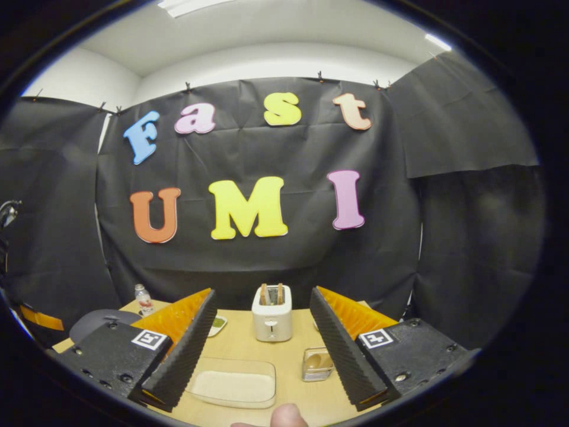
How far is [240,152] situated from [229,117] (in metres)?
0.27

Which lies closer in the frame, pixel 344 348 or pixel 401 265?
pixel 344 348

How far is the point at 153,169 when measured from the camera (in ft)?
2.62

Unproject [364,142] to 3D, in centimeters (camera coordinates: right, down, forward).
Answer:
(46.0, -44.5, 93.4)

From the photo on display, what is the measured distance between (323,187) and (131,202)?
98.8 centimetres

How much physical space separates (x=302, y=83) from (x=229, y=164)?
2.602 ft

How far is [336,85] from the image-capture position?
38.85 inches

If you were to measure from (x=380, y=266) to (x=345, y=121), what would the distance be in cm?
92.2

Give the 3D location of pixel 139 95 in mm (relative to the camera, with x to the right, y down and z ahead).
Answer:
(-922, -927, 739)

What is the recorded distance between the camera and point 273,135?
2.986ft

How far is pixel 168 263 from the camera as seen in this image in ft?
2.58

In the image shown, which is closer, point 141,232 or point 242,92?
point 141,232

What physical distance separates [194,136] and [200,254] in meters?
0.69

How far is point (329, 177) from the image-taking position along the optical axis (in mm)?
906

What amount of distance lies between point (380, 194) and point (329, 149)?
0.37 m

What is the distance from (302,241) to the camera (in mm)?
867

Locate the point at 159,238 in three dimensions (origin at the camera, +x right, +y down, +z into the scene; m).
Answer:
(-0.615, 0.137, 0.788)

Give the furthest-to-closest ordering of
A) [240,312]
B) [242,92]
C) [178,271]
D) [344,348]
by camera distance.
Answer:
1. [242,92]
2. [178,271]
3. [240,312]
4. [344,348]

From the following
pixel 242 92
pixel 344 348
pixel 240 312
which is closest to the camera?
pixel 344 348

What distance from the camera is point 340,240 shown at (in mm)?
879

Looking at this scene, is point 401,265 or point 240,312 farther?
point 401,265

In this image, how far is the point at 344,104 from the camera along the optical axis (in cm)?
97.2

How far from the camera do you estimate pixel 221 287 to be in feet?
2.67
